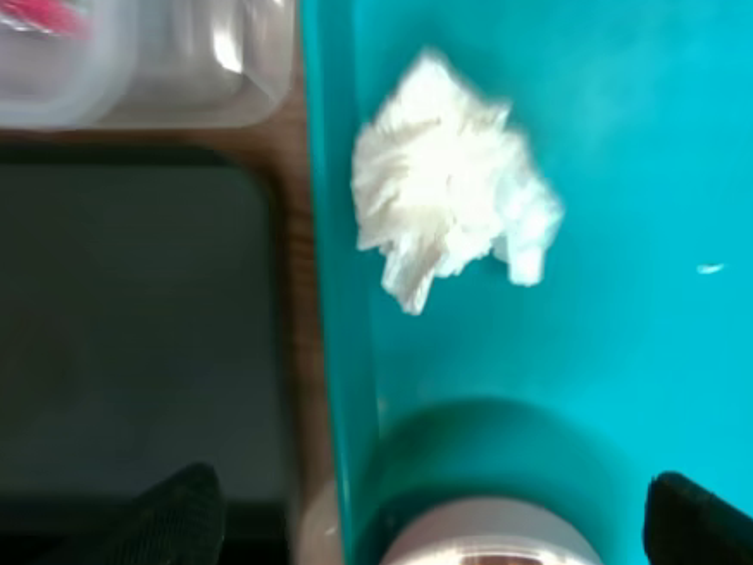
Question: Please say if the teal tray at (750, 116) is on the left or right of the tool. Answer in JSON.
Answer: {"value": "right"}

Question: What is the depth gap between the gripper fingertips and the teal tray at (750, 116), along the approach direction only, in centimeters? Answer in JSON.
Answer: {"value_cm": 13.5}

